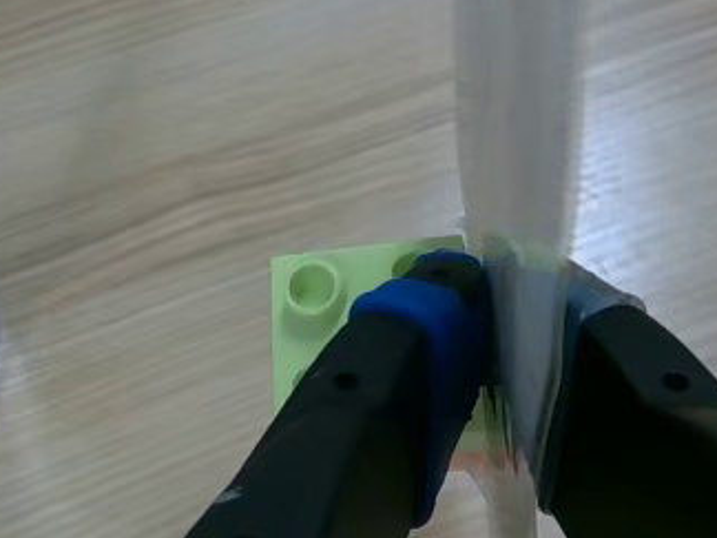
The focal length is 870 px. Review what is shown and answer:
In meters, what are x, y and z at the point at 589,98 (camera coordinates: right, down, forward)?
(0.069, -0.051, 0.255)

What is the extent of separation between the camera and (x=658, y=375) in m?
0.093

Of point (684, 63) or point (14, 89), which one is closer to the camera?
point (684, 63)

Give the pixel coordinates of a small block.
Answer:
[333, 315]

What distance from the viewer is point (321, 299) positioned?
14.1 cm

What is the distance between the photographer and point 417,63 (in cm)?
26.9

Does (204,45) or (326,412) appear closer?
(326,412)

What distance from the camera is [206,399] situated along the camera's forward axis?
0.736 feet

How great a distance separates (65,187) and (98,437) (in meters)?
0.080

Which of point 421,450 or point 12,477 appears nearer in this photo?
point 421,450

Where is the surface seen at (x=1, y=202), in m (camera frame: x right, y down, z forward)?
(-0.104, -0.020, 0.261)

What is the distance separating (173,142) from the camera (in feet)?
0.869

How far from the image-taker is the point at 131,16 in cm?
29.2

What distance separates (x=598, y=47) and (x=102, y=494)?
0.190 meters

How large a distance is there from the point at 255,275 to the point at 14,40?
0.127 m

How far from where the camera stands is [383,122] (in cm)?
25.9

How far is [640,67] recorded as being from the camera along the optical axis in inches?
10.19

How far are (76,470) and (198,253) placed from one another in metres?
0.065
